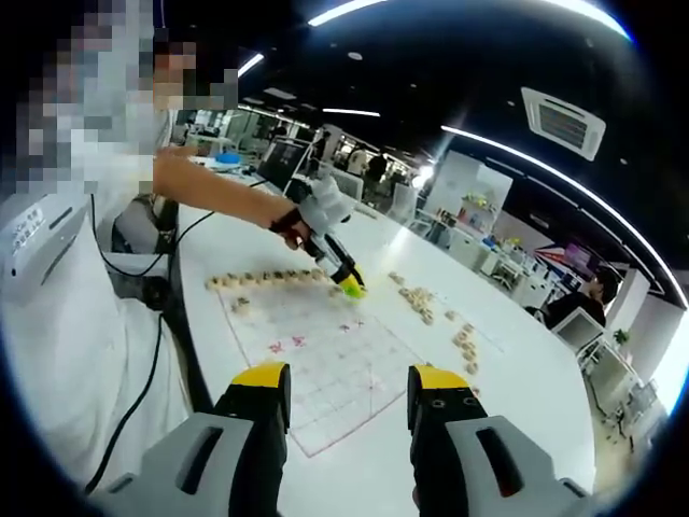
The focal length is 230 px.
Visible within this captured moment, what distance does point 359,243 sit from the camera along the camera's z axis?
764 mm

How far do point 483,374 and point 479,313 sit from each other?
29.2 cm

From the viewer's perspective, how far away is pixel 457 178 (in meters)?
4.438

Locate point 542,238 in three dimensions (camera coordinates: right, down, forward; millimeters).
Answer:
(4592, -541, 3902)

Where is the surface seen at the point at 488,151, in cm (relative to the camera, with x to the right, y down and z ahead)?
(322.7, -253.7, 405.5)

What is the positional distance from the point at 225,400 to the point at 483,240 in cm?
415.3

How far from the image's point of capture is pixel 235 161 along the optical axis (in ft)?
4.049

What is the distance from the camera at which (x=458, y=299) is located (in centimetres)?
64.4

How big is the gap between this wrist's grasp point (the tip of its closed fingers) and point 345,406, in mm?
151

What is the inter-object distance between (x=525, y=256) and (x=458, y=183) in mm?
2336

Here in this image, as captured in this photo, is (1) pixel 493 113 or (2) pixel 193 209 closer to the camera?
(2) pixel 193 209

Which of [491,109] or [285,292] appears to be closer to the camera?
[285,292]

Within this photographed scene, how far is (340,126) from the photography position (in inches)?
186.00

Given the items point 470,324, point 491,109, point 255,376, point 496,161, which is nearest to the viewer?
point 255,376

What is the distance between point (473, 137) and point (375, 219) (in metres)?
3.717

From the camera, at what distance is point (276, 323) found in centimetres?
30.7

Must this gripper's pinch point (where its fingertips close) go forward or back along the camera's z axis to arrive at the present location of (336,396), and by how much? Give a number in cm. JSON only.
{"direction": "forward", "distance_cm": 10.8}

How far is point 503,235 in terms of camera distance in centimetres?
441.0

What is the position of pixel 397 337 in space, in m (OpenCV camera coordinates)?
(0.088, 0.135, 0.381)

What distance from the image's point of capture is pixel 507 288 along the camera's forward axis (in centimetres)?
400.5

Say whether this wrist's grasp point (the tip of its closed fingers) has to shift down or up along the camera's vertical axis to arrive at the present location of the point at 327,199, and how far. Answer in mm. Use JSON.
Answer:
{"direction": "up", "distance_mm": 147}

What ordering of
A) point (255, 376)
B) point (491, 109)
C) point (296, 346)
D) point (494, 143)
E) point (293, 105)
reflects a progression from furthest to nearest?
1. point (293, 105)
2. point (494, 143)
3. point (491, 109)
4. point (296, 346)
5. point (255, 376)

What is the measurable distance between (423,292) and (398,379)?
0.327m

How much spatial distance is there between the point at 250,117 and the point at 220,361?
587.7 centimetres

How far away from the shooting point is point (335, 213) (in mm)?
342

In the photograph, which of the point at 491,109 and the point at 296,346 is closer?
the point at 296,346

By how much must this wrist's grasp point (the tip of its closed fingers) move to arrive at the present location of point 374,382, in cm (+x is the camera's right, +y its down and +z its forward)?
(2.4, 10.8, 14.5)
